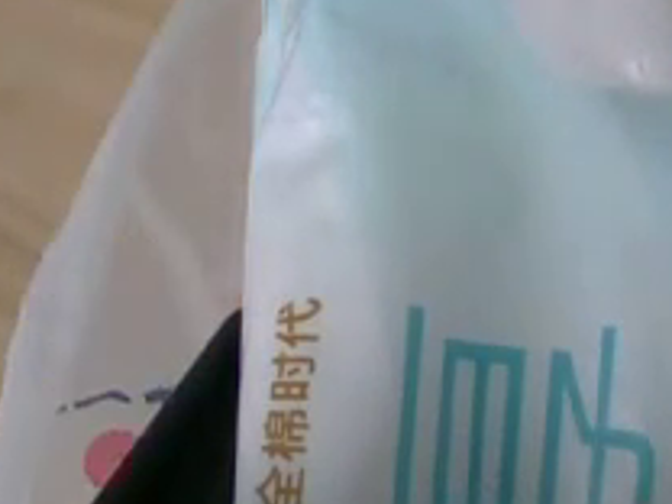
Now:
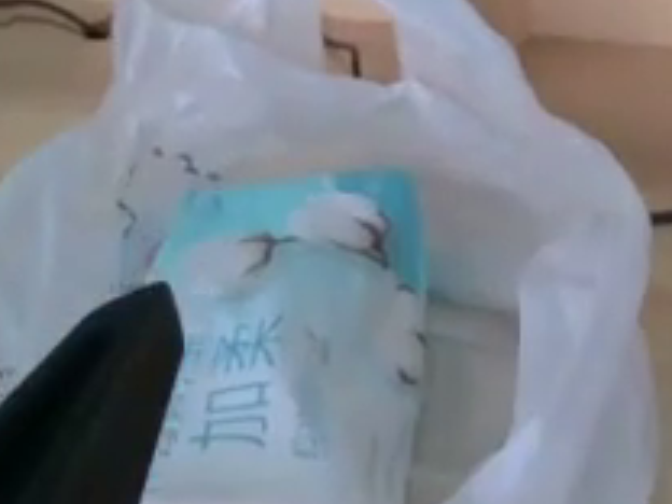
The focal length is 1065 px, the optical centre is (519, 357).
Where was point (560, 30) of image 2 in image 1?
out of view
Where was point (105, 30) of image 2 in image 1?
out of view
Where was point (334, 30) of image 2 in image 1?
out of view
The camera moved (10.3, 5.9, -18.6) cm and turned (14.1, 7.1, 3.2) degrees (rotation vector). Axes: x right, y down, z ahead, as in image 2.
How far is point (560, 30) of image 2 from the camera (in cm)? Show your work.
Match in image 1: out of view, so can't triangulate
Depth by eye ~ 65.1 cm
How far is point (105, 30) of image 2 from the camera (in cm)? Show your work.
Match in image 1: out of view, so can't triangulate
Depth by eye ~ 83.6 cm
